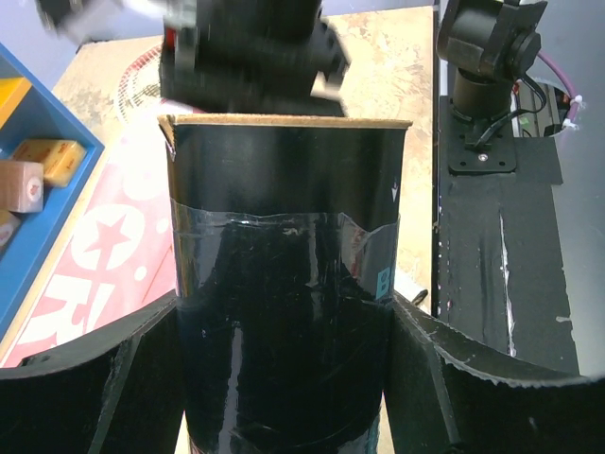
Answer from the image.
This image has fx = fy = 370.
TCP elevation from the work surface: 0.220 metres
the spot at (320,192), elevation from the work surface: 0.291 metres
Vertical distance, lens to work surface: 0.356 metres
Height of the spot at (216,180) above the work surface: 0.297 metres
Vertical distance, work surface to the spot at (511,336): 0.000 metres
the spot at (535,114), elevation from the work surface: 0.000 metres
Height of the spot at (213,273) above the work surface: 0.281 metres
